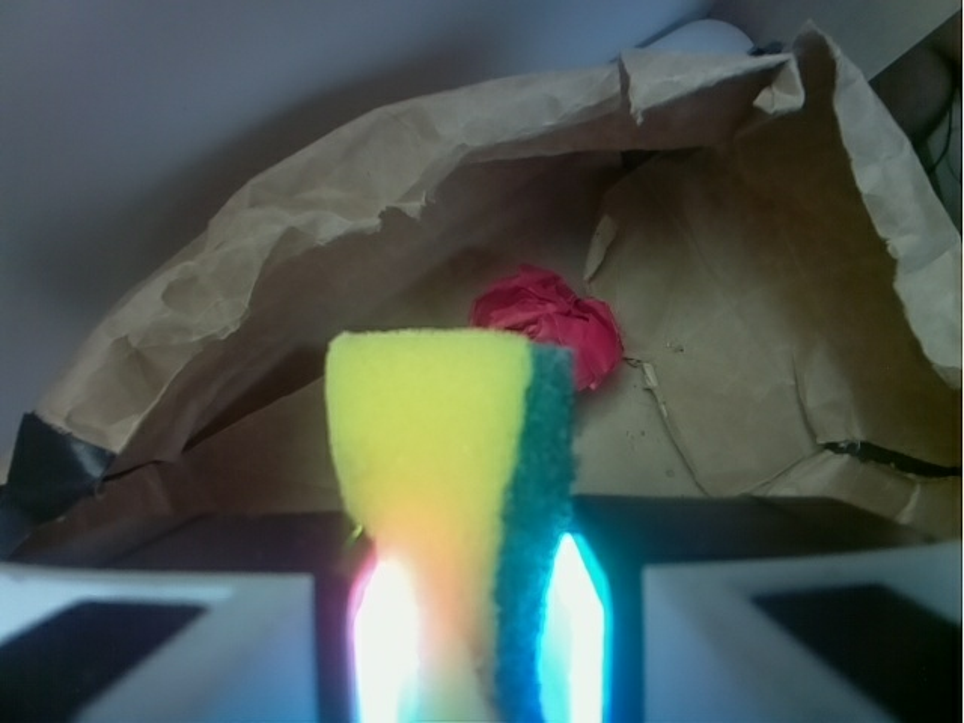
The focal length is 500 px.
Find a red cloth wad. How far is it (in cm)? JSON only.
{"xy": [553, 327], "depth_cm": 19.0}
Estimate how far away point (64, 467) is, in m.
0.107
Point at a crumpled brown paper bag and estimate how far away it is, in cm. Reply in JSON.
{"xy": [755, 303], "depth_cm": 23.7}
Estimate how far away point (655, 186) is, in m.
0.236
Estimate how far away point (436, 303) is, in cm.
24.3
